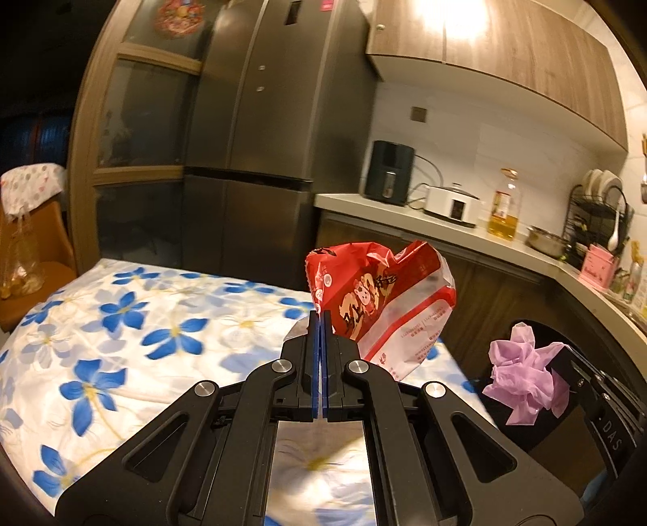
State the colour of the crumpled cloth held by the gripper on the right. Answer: Light purple
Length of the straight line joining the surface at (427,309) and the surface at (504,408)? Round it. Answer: roughly 28 centimetres
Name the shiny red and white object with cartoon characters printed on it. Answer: It is a snack bag or food packet.
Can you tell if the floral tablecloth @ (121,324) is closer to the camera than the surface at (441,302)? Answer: no
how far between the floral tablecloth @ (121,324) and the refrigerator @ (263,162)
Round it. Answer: It comes to 74 centimetres.
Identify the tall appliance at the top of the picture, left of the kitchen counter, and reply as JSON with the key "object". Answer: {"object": "refrigerator"}
